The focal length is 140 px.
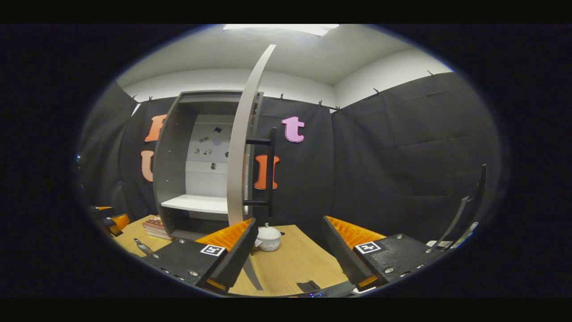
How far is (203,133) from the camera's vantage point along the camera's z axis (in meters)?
0.698

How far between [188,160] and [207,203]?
14.41 inches

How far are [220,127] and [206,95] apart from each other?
0.317 meters

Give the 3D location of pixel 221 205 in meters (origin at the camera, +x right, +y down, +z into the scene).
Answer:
(-0.297, 0.175, 0.548)

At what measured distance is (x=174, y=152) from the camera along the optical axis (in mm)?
463

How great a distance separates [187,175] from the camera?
26.23 inches

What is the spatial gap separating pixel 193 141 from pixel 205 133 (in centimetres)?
9.7

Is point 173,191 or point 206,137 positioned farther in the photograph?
point 206,137

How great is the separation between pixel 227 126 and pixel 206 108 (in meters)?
0.217

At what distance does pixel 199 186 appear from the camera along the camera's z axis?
70.3 cm

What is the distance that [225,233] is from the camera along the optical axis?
102 mm

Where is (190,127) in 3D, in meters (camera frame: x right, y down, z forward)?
(-0.565, -0.294, 0.589)

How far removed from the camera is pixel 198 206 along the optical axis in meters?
0.467

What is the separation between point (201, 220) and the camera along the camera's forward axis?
662mm

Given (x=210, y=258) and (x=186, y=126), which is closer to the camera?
(x=210, y=258)

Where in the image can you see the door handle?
(270, 172)

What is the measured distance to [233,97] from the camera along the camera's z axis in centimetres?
48.6

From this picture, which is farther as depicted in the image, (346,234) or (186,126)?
(186,126)
